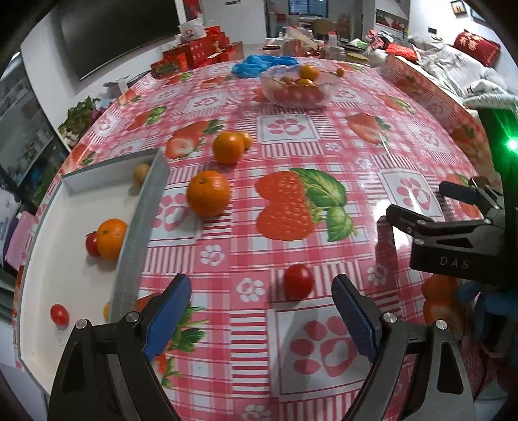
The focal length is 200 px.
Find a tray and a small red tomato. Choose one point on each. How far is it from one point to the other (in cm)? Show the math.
Tray: at (114, 282), depth: about 10.6 cm
Small red tomato: at (299, 279), depth: about 12.0 cm
Difference in the image plane: about 12.6 cm
Depth difference = 12.0 - 10.6 = 1.4 cm
Total distance = sqrt(difference in the image plane^2 + depth difference^2) = sqrt(12.6^2 + 1.4^2) = 12.7 cm
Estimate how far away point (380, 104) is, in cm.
27.7
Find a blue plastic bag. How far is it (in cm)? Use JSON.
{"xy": [254, 64], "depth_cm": 35.1}
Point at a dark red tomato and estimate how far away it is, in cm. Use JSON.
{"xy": [92, 250], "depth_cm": 13.8}
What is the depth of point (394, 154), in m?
0.200
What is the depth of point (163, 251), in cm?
15.6
